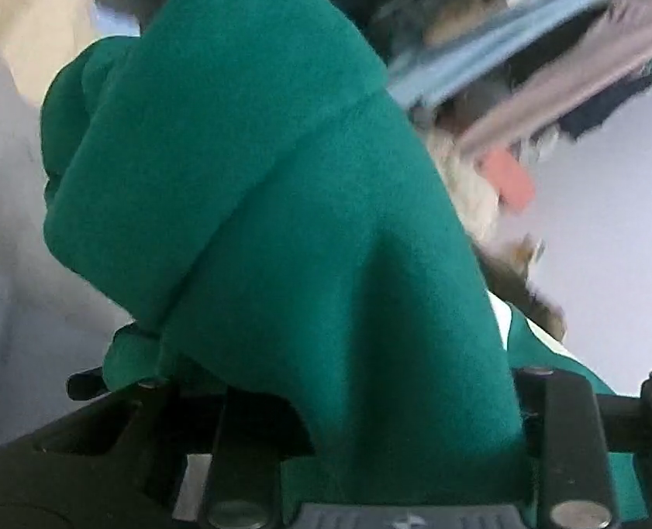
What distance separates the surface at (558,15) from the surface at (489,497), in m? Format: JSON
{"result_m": 1.800}
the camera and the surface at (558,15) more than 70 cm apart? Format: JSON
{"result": true}
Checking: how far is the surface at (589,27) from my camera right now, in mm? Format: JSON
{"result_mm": 1715}
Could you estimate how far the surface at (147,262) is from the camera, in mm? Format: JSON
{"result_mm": 90}
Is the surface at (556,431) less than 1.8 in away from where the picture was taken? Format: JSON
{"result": false}
